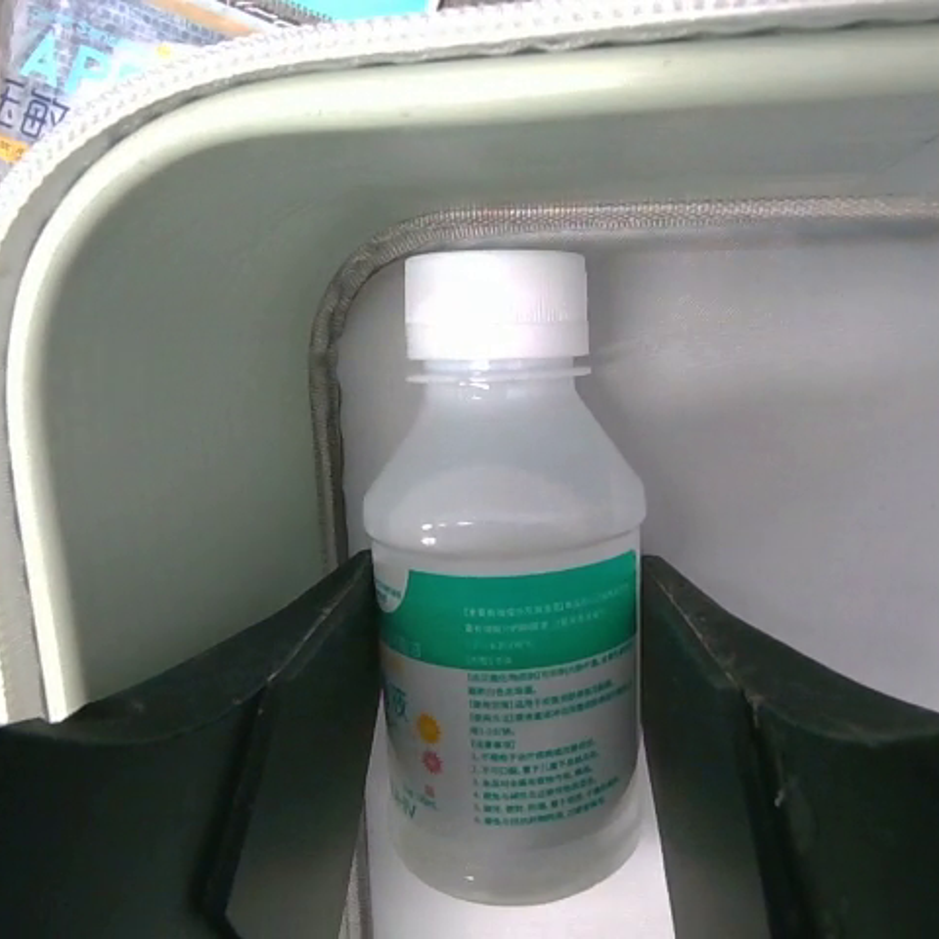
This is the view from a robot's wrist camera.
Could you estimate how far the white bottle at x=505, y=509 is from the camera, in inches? 4.5in.
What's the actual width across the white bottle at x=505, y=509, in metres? 0.042m.
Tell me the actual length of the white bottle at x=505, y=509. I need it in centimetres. 10.3cm.
